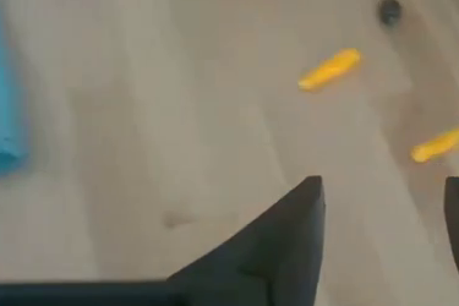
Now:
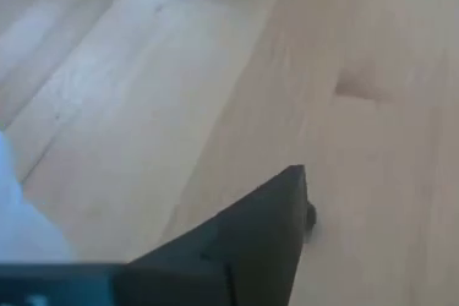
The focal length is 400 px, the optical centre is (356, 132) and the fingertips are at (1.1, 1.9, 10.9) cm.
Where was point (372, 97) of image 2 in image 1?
[194, 220]
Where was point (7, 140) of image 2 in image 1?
out of view
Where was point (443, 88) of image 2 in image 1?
[234, 196]
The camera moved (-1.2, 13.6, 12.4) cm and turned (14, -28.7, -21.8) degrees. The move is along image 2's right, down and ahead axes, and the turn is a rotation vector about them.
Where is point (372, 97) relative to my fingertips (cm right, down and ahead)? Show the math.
Same point in image 1: (194, 220)
Lens distortion: small
Without the rotation = (194, 220) rotated by (-14, 28.7, 21.8) degrees = (356, 287)
Disparity in y = 287 - 97 = 190 px
Pixels from centre = 287 - 132 = 155 px
Depth = (focal length × move down - pixels from centre × move ahead) / disparity = (400 × 13.6 - 155 × 12.4) / 190 = (5440 - 1922) / 190 = 3518 / 190 = 18.5 cm
Right of the camera = (x - centre x) × depth / focal length = (372 - 356) × 18.5 / 400 = 0.7 cm
Down from the camera = (y - centre y) × depth / focal length = (97 - 132) × 18.5 / 400 = -1.6 cm
Offset = (right, down, depth) - fingertips = (0.7, -1.6, 18.5) - (1.1, 1.9, 10.9) = (-0.4, -3.5, 7.6) cm
If I closed now, would that point be between the fingertips? no
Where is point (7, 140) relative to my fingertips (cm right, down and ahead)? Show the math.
Same point in image 1: out of view, so can't triangulate
Estimated depth ≈ 17.6 cm
Right of the camera ≈ -15.6 cm
Down from the camera ≈ 0.3 cm
Offset = (right, down, depth) - fingertips = (-15.6, 0.3, 17.6) - (1.1, 1.9, 10.9) = (-16.7, -1.6, 6.7) cm
If I closed now, would that point be between the fingertips? no
